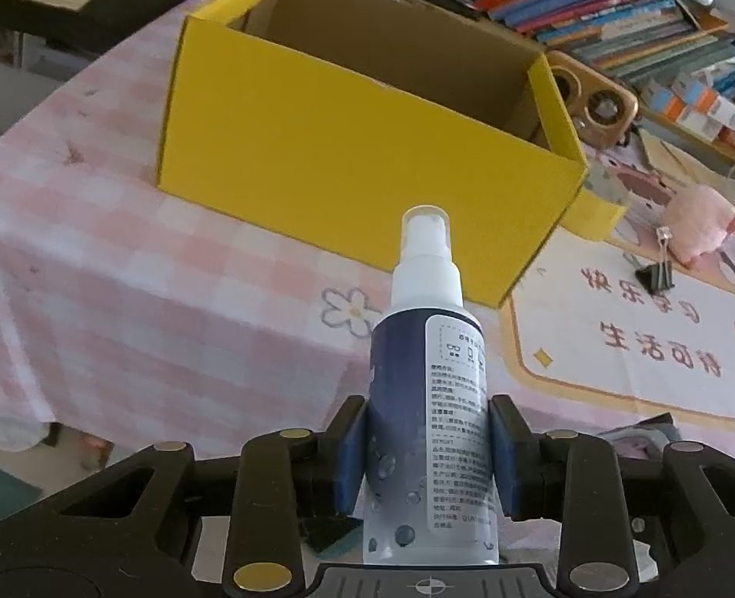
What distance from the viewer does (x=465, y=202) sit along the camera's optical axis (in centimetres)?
32.4

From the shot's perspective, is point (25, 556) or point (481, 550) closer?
point (25, 556)

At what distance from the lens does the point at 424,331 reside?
5.56 inches

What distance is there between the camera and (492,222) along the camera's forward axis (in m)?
0.331

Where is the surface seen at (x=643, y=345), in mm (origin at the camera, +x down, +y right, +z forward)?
(38, 214, 411)

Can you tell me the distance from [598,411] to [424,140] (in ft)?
0.664

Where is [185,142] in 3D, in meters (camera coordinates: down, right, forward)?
(-0.091, -0.110, 0.322)

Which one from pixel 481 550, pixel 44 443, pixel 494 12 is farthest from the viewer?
pixel 44 443

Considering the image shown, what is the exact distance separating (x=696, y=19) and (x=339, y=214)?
0.788 meters

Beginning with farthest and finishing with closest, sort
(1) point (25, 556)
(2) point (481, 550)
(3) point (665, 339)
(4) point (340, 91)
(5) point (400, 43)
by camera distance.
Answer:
(5) point (400, 43) → (3) point (665, 339) → (4) point (340, 91) → (2) point (481, 550) → (1) point (25, 556)

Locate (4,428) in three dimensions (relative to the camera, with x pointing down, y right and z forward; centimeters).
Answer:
(22.5, -62.8, 82.4)

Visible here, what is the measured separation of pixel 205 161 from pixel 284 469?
0.902 feet

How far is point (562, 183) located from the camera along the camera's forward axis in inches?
12.03

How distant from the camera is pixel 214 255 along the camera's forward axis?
0.327 meters

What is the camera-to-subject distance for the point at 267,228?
14.04 inches

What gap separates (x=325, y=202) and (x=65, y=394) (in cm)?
24.0

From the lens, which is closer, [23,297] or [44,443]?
[23,297]

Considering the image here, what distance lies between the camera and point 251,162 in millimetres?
326

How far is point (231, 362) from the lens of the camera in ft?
1.057

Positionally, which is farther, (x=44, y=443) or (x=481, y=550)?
(x=44, y=443)

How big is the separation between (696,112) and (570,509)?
0.936m

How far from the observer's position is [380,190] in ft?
1.073

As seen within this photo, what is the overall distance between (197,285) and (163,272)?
21 mm
